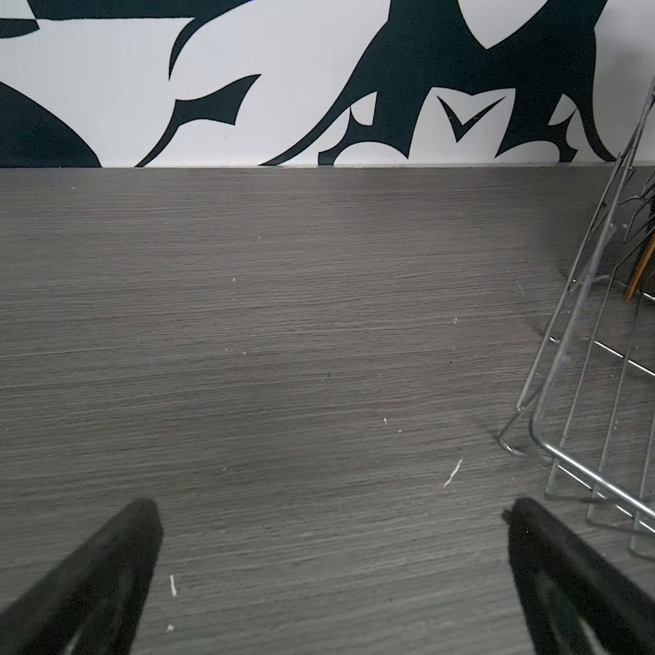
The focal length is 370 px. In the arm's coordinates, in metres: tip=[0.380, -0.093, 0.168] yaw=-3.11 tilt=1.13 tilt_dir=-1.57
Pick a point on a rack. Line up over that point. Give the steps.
Rack: pixel (641, 453)
Where the gripper would land: (308, 581)
Error right in the image ~ 0.243 m
Error up in the image ~ 0.070 m
Image right, in the arm's axes = (cos(yaw), sin(yaw)) = (cos(-3.11), sin(-3.11)) = (-1.000, -0.032)
Image up, in the arm's axes = (-sin(yaw), cos(yaw)) = (0.032, -1.000)
Move = error right * image right + error up * image up = 0.243 * (-1.000, -0.032) + 0.070 * (0.032, -1.000) = (-0.241, -0.078) m
New position = tip + move = (0.380, -0.093) + (-0.241, -0.078) = (0.139, -0.171) m
Length of the move = sqrt((-0.241)**2 + (-0.078)**2) = 0.253 m
Lined up already (within 0.02 m)? 0.253 >= 0.02, so no
